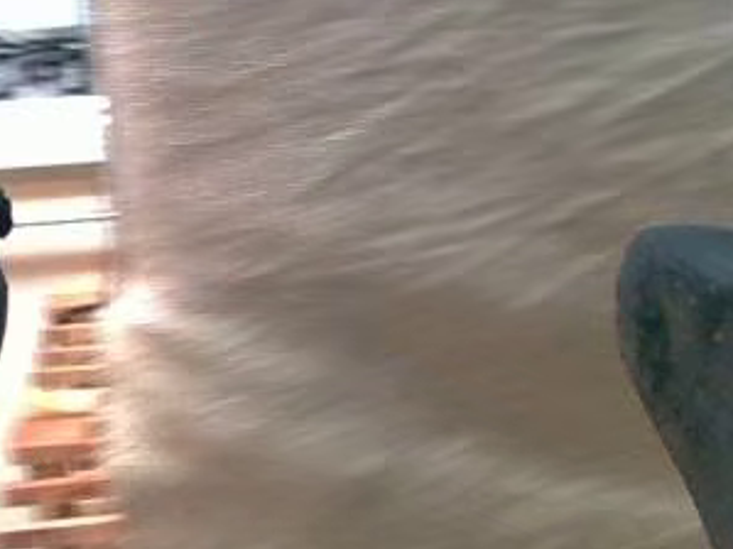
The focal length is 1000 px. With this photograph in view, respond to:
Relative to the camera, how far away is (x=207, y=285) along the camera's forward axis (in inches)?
13.92

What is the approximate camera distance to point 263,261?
35.6 cm

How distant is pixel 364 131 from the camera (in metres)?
0.35

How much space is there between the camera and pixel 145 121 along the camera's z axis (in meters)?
0.33

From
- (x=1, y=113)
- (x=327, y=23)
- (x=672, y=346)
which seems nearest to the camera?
(x=672, y=346)

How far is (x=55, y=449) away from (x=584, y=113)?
0.46 meters

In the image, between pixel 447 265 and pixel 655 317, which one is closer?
pixel 655 317

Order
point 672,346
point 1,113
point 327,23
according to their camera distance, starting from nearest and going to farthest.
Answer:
point 672,346, point 327,23, point 1,113

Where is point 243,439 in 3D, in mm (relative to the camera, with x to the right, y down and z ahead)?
(-46, 61, 374)

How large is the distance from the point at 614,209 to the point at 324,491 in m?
0.16

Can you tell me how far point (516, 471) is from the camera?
436 mm

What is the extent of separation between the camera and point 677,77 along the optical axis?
405 millimetres

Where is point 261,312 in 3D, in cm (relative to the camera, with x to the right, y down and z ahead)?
(-3.9, 1.4, 36.3)

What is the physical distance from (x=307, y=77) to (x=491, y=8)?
0.07 meters

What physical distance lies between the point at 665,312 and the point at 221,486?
0.30m

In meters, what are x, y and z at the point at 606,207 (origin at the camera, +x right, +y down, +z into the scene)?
(0.093, -0.027, 0.407)

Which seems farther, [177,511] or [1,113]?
[1,113]

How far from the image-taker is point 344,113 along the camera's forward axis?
0.35 metres

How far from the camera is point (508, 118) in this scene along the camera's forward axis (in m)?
0.38

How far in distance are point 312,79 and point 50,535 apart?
14.69 inches

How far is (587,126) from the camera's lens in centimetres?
39.1

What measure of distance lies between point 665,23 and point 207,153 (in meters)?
0.19
